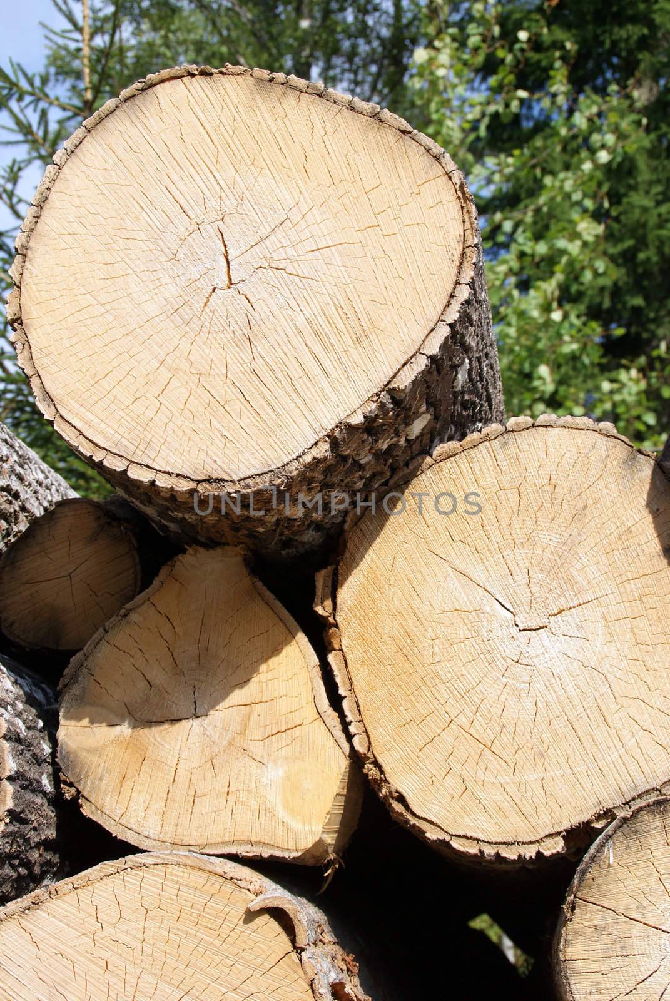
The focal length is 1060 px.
1. Length of the straight line joining pixel [50, 743] and the large cut log located at [253, 303]? (Unit: metres)
approximately 0.424m
2. Depth of pixel [50, 743] from the viewer? (Unit: metres)
approximately 0.932m
3. I want to know how far the large cut log located at [253, 303] is from the camera. (Unit: metres)
approximately 0.859m
4. I'd like the distance from the camera to pixel [84, 415]. (Unit: metres)
approximately 0.830m
5. Could you estimate how far pixel [260, 316] is from the camera? (Unit: metres)
approximately 0.853m
